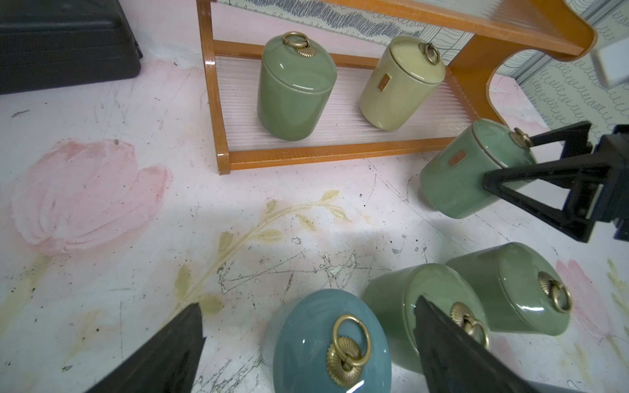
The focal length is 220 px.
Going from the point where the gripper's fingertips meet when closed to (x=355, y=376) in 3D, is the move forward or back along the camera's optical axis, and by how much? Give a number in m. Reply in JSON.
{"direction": "forward", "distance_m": 0.023}

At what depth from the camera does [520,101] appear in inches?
21.93

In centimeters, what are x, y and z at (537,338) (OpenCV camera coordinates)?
(28.0, 17.0, 27.2)

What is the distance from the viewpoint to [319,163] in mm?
287

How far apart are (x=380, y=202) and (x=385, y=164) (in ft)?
0.204

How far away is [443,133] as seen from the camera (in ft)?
1.290

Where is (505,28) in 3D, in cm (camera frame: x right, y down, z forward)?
(20.4, -15.8, 23.0)

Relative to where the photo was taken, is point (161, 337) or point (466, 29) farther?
point (466, 29)

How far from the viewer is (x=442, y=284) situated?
0.552 ft

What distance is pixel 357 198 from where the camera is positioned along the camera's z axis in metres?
0.281

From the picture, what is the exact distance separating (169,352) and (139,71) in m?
0.304

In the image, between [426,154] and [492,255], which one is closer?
[492,255]

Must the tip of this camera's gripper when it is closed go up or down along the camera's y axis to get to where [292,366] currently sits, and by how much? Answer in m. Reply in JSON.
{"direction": "down", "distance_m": 0.038}

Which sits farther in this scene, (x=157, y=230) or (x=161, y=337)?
(x=157, y=230)

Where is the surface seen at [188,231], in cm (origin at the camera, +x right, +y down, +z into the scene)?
(-11.4, 3.6, 20.8)

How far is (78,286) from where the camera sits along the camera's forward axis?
169mm

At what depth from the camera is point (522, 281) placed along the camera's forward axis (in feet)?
0.630

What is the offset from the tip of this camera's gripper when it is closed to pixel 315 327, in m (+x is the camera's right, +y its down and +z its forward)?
(0.003, 0.023, 0.032)

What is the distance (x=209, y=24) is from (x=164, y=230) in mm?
186

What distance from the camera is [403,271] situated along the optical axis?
195 mm

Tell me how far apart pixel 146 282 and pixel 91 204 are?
0.274ft

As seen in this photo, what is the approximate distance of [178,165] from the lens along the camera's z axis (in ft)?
0.758

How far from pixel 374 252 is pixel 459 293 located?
0.098 metres

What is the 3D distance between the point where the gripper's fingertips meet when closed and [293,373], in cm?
4.7

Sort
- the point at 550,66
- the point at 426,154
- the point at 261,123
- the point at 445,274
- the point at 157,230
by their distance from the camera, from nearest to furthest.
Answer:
the point at 445,274 → the point at 157,230 → the point at 261,123 → the point at 426,154 → the point at 550,66

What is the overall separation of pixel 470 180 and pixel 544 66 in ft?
2.242

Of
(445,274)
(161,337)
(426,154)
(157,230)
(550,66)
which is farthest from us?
(550,66)
